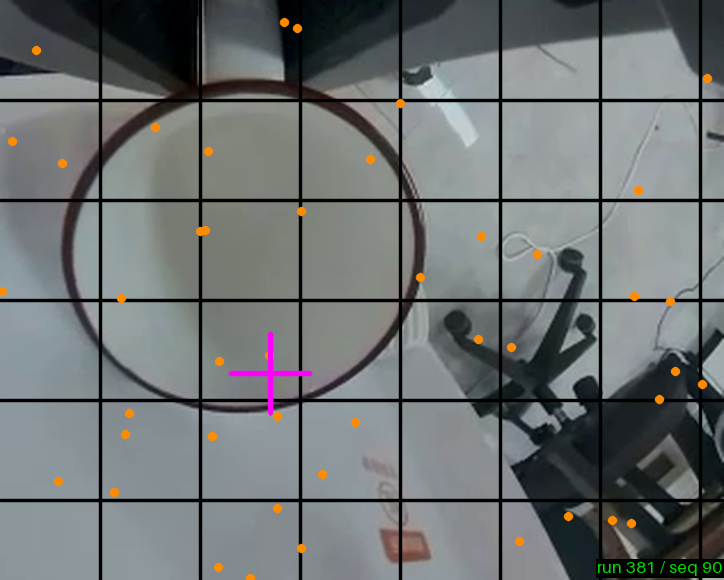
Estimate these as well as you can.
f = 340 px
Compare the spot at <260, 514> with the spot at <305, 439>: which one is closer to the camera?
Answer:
spot at <260, 514>
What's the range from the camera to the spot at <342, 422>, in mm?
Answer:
130
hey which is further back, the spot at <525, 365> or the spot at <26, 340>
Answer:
spot at <525, 365>
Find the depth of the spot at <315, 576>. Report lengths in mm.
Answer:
75
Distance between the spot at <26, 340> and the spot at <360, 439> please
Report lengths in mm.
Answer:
120
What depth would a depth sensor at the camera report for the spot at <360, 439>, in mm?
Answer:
135
